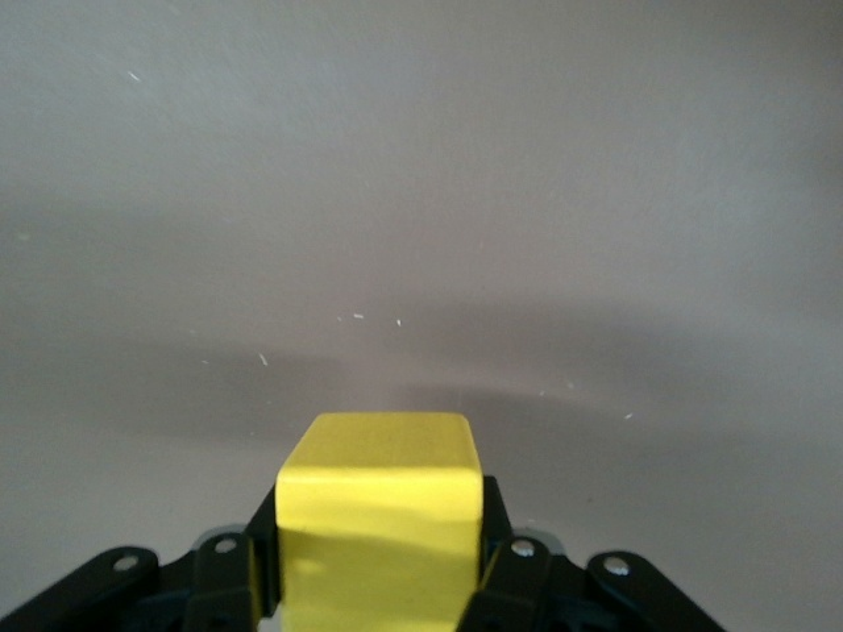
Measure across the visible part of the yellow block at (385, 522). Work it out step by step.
Physical span ≈ 5.0 cm
Endpoints: (278, 522), (480, 522)
Span in pixels = 480 − 278 = 202 px
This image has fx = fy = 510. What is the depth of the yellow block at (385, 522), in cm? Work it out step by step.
Distance from the camera = focal length × physical span / span in pixels = 510 × 5.0 / 202 = 12.6 cm
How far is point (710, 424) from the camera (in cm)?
27.3
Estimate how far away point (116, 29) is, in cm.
22.9
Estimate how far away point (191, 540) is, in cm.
28.9
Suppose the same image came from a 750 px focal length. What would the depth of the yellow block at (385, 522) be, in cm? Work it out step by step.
Distance from the camera = focal length × physical span / span in pixels = 750 × 5.0 / 202 = 18.6 cm
